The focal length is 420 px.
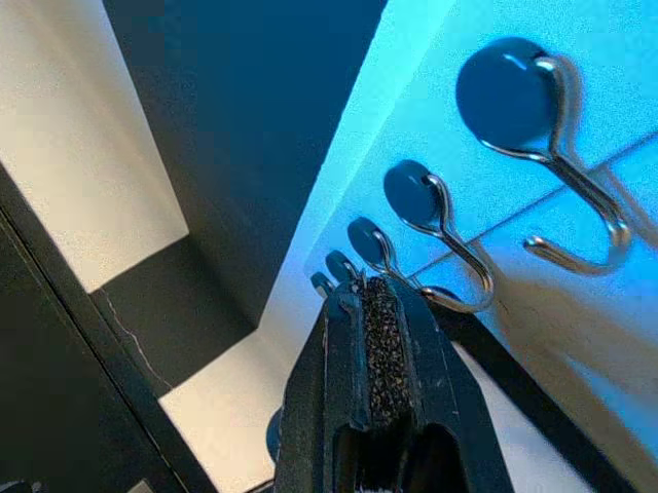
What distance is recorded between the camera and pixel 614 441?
0.100m

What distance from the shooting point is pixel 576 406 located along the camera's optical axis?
101 mm

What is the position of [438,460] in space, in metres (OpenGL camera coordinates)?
(0.017, -0.034, -0.064)

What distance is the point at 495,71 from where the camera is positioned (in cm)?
6.7

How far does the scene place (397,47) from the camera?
91mm

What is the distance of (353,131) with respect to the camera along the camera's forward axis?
0.405 feet

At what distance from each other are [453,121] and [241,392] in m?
0.604

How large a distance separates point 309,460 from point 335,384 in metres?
0.013

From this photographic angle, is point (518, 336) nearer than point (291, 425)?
No

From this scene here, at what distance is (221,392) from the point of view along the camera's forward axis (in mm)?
608

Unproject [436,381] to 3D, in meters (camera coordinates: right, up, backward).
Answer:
(0.019, -0.025, -0.072)

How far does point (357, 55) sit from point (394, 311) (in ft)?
0.208

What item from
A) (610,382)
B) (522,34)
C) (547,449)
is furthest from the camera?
(547,449)

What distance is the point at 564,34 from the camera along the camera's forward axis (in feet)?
0.197

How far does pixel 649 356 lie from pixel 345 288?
6.1 cm

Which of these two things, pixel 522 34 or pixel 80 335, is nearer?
pixel 522 34

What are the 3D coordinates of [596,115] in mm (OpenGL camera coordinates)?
(40, 18, -62)

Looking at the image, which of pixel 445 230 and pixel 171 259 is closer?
pixel 445 230

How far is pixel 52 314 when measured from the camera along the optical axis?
59.3cm

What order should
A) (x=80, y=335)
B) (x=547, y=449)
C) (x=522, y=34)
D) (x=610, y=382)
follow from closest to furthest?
(x=522, y=34), (x=610, y=382), (x=547, y=449), (x=80, y=335)

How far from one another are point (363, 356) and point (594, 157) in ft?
0.167

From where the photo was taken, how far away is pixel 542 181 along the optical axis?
0.247 ft
